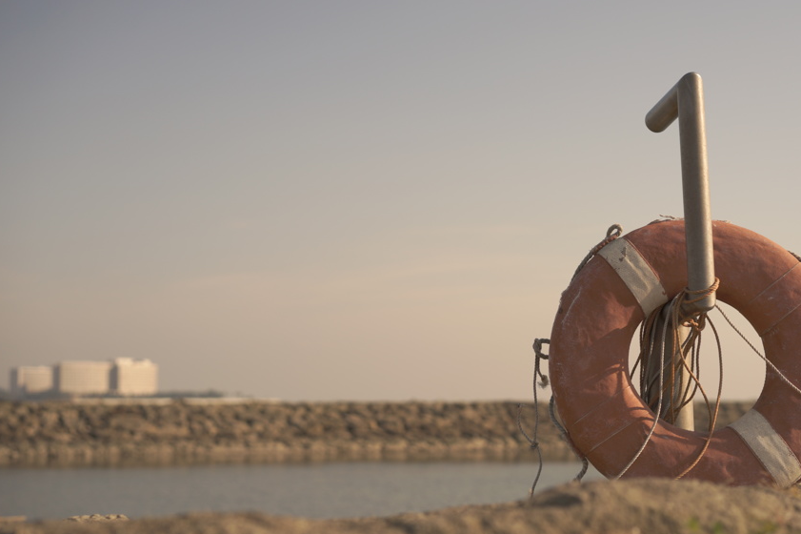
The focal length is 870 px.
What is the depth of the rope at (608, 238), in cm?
396.7
